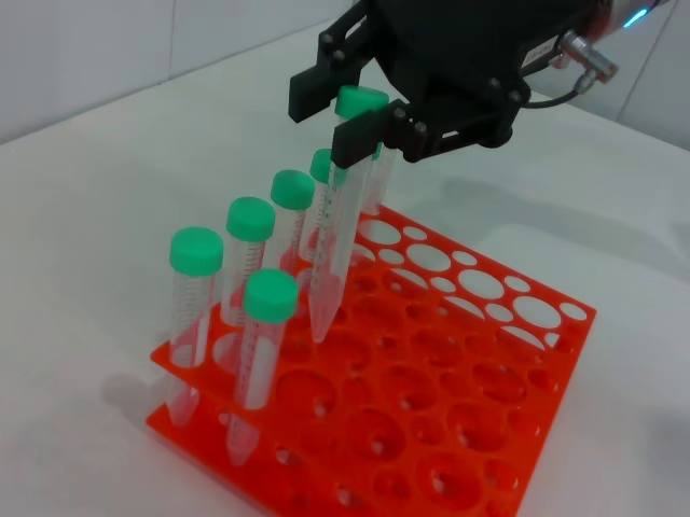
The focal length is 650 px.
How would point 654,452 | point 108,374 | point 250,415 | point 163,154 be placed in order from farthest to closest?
point 163,154
point 654,452
point 108,374
point 250,415

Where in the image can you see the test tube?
(335, 241)

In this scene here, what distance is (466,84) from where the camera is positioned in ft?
0.860

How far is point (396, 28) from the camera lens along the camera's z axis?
0.895 feet

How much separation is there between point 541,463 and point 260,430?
17.8 cm

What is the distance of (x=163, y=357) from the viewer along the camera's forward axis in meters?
0.299

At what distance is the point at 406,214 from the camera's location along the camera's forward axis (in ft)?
1.806

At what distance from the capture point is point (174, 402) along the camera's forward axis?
316 mm

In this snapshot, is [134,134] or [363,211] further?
[134,134]

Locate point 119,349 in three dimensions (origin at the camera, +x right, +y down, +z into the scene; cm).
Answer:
(-12.1, 4.9, 36.7)

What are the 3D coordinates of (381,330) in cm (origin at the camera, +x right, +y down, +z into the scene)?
(2.3, 3.7, 35.1)

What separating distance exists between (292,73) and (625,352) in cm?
45.5

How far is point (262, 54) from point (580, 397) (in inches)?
20.66

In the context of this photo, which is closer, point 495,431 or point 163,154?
point 495,431

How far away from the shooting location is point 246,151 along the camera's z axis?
573 mm

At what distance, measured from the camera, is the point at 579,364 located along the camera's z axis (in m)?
0.446

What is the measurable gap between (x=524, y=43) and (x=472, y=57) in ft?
0.075

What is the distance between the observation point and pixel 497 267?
41.8cm
